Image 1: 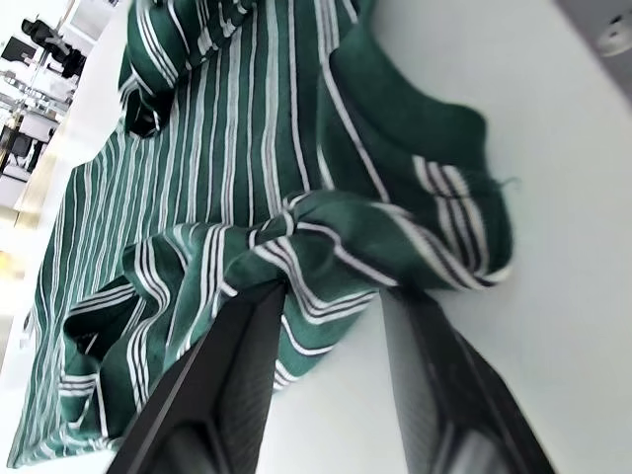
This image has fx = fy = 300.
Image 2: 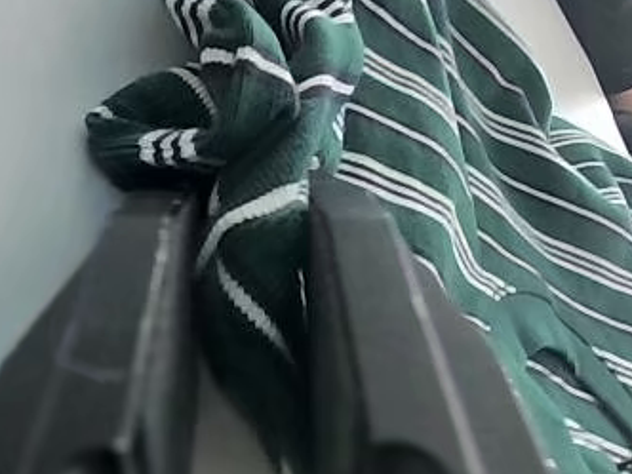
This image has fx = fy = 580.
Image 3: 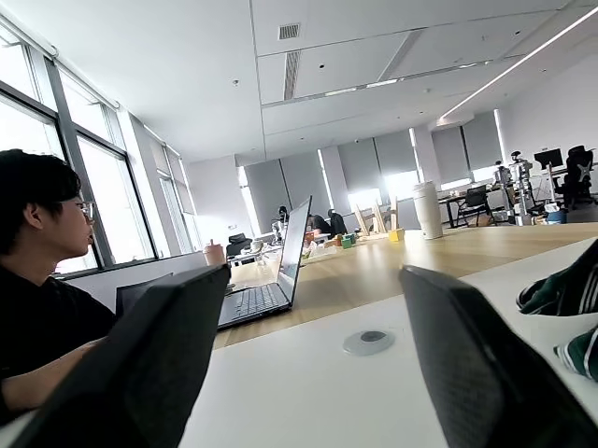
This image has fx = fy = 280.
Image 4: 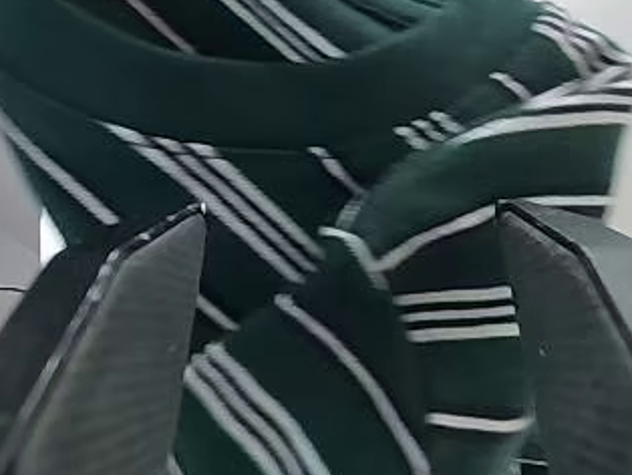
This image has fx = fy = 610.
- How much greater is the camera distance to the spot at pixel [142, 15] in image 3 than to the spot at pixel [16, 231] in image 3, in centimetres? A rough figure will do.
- About 133cm.
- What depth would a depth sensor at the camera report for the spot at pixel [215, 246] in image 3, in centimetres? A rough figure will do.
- About 113cm.
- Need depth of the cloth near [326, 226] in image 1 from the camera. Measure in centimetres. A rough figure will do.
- About 9cm.
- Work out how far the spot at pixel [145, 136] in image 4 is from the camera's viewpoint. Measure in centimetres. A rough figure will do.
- About 12cm.
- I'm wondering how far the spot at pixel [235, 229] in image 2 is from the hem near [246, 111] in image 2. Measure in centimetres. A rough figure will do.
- About 2cm.
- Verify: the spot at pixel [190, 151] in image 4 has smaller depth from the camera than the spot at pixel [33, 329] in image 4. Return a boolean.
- False
